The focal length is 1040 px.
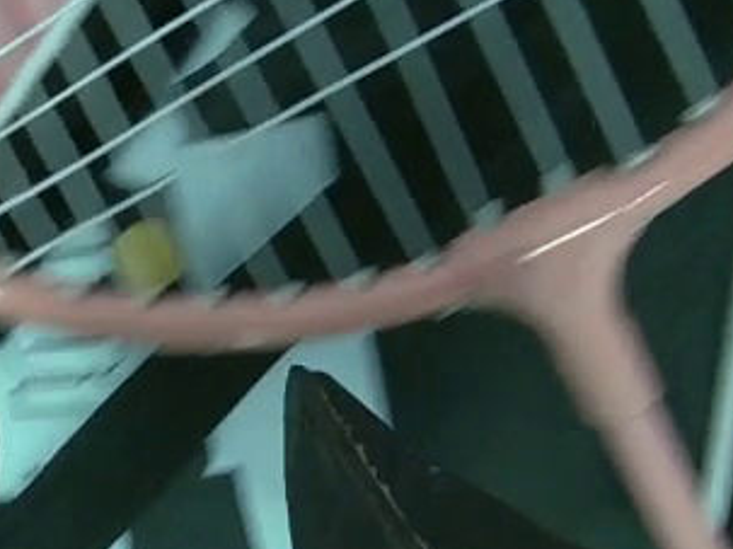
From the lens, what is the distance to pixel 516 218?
0.460ft

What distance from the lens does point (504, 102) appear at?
0.509 feet

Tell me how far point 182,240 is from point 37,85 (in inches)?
1.37

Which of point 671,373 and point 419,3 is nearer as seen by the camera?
point 419,3

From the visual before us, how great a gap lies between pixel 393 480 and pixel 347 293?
4.2cm

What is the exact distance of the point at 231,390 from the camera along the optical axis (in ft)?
0.562

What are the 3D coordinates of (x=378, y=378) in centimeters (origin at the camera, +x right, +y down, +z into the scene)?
(0.1, 1.7, 17.2)

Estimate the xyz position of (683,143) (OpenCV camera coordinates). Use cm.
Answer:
(3.8, -1.6, 13.8)

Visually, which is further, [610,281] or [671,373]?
[671,373]

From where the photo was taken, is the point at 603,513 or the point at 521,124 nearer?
the point at 521,124

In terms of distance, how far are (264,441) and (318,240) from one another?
3.6cm

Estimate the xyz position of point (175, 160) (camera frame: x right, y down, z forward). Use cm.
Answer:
(-3.0, -1.8, 16.0)

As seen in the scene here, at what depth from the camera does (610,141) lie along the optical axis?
155mm

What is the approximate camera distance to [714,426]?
6.78 inches

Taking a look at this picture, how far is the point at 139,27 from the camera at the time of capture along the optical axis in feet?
0.477

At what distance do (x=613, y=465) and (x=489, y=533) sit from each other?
0.088 metres

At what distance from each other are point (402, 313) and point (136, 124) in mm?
51

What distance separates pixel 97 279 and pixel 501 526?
0.308 ft

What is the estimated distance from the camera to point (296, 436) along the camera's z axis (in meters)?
0.135

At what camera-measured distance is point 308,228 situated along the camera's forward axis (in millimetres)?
164

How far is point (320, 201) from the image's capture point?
0.163 m
